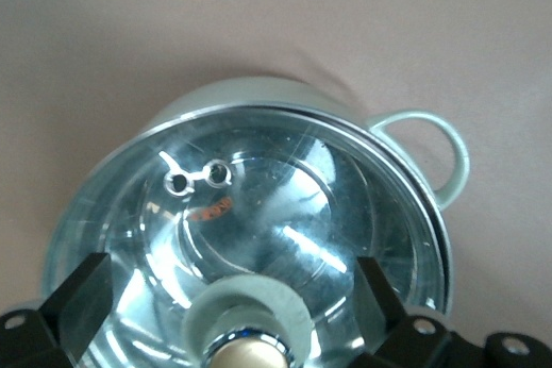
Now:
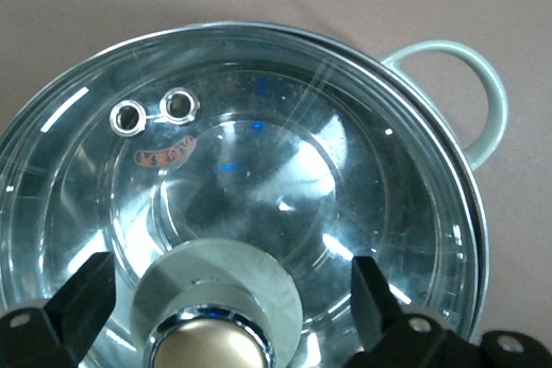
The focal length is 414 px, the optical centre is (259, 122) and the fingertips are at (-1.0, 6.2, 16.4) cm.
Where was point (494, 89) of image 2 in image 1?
[459, 150]
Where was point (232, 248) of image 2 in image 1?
[259, 281]
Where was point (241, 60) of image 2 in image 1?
[256, 122]
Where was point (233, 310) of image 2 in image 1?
[263, 330]
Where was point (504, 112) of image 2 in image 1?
[467, 165]
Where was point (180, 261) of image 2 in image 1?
[223, 292]
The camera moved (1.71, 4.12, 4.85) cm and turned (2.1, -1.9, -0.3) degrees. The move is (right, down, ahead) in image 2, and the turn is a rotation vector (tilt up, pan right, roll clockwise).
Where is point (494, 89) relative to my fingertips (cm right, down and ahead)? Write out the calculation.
Match in image 1: (459, 150)
Lens distortion: small
With the camera's turn undone = (459, 150) rotated by (-2.1, 1.9, 0.3) degrees = (477, 167)
Shift in y = 167 - 89 = 78 px
Pixels from centre = 167 - 122 = 45 px
Depth = (focal length × move down - pixels from centre × move ahead) / shift = (414 × 4.12 - 45 × 4.85) / 78 = (1705.68 - 218.25) / 78 = 1487.43 / 78 = 19.1 cm
Right of the camera = (x - centre x) × depth / focal length = (494 - 259) × 19.1 / 414 = 10.8 cm
Down from the camera = (y - centre y) × depth / focal length = (89 - 122) × 19.1 / 414 = -1.5 cm
Offset = (right, down, depth) - fingertips = (10.8, -1.5, 19.1) - (-1.0, 6.2, 16.4) = (11.8, -7.7, 2.7) cm
Would the fingertips close on that exact spot? no
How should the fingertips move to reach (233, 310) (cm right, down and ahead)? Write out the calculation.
Match in image 1: (263, 330)
Lens distortion: small
With the camera's turn undone = (263, 330) rotated by (-2.1, 1.9, 0.3) degrees = (276, 350)
Shift in x = 276 - 233 = 43 px
Pixels from centre = 276 - 259 = 17 px
Depth = (focal length × move right - pixels from centre × move ahead) / shift = (414 × 1.71 - 17 × 4.85) / 43 = (707.94 - 82.45) / 43 = 625.49 / 43 = 14.5 cm
Right of the camera = (x - centre x) × depth / focal length = (233 - 259) × 14.5 / 414 = -0.9 cm
Down from the camera = (y - centre y) × depth / focal length = (310 - 122) × 14.5 / 414 = 6.6 cm
Offset = (right, down, depth) - fingertips = (-0.9, 6.6, 14.5) - (-1.0, 6.2, 16.4) = (0.1, 0.4, -1.9) cm
Would the fingertips close on that exact spot? yes
